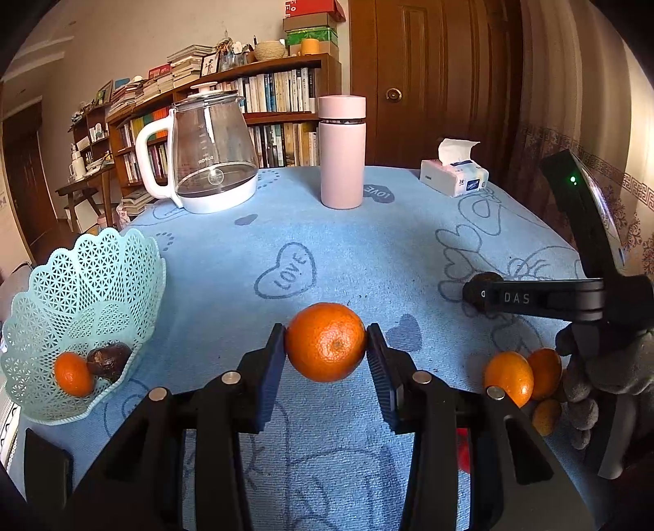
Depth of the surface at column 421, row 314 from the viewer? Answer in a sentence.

I'd say 20.2 centimetres.

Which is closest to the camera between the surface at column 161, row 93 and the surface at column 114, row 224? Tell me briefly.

Looks like the surface at column 161, row 93.

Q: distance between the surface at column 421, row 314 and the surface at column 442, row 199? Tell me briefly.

About 26.6 centimetres apart.

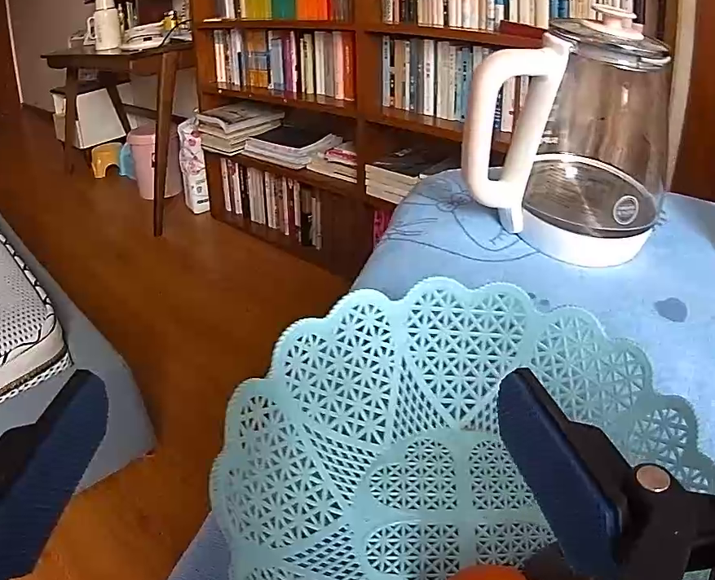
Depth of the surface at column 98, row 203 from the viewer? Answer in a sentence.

I'd say 222.4 centimetres.

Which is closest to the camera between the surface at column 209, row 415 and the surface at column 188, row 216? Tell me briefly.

Looks like the surface at column 209, row 415.

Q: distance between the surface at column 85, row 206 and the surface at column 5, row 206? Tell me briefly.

About 55.4 centimetres apart.

